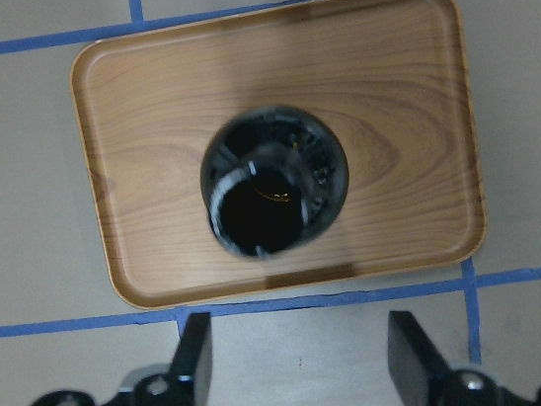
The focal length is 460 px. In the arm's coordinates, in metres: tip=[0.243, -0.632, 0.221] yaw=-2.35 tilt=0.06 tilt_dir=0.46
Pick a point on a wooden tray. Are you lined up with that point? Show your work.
Wooden tray: at (369, 60)
Going straight down, the gripper lands at: (292, 216)
Error right in the image: about 0.062 m
Error up in the image: about 0.125 m
Image right, in the arm's axes = (cos(yaw), sin(yaw)) = (cos(-2.35), sin(-2.35)) = (-0.703, -0.711)
Image up, in the arm's axes = (-sin(yaw), cos(yaw)) = (0.711, -0.703)
Move = error right * image right + error up * image up = 0.062 * (-0.703, -0.711) + 0.125 * (0.711, -0.703) = (0.045, -0.132) m
Goal = tip + move = (0.243, -0.632) + (0.045, -0.132) = (0.288, -0.764) m
Length of the move = sqrt(0.045^2 + (-0.132)^2) = 0.139 m
Lined up (within 0.02 m)? 0.139 >= 0.02, so no
